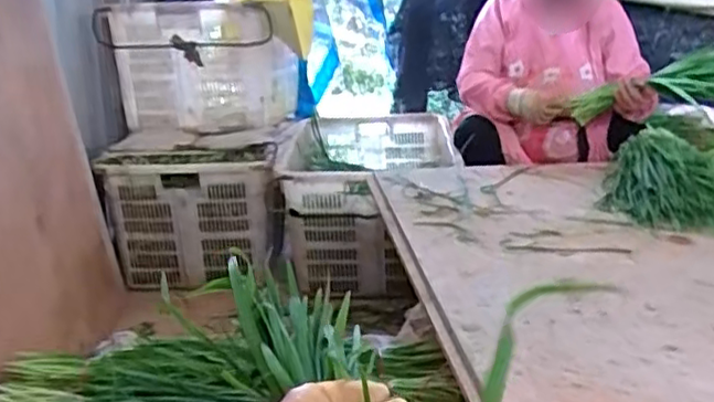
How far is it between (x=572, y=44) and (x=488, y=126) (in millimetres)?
302

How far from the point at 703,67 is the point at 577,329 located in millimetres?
893

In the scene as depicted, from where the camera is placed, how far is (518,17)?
1904 millimetres

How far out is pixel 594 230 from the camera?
118.8 centimetres

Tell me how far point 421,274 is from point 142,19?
1136 millimetres

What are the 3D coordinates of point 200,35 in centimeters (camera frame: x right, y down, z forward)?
(-42.0, -44.2, 196.1)

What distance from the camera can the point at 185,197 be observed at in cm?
182.0

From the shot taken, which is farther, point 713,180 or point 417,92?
point 417,92

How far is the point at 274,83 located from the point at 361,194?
1.979 feet

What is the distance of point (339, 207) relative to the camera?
1745 millimetres

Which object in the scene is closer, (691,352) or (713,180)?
(691,352)

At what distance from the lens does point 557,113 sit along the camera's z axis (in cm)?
173.8

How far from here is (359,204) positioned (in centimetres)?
173.6

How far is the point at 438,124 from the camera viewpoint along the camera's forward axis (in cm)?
228.9

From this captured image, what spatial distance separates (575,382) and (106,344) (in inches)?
43.76

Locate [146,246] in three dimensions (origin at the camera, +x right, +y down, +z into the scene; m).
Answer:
(-0.554, 0.121, 1.905)

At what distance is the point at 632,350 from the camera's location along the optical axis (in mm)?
863

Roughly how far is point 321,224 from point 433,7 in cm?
113.8

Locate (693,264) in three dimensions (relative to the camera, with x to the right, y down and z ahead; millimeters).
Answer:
(518, 98, 1097)

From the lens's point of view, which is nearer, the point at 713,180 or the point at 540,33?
the point at 713,180

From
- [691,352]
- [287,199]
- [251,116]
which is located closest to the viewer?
[691,352]

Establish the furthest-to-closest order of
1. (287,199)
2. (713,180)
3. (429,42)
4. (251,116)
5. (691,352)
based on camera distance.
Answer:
(429,42) → (251,116) → (287,199) → (713,180) → (691,352)

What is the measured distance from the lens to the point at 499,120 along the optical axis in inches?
72.47
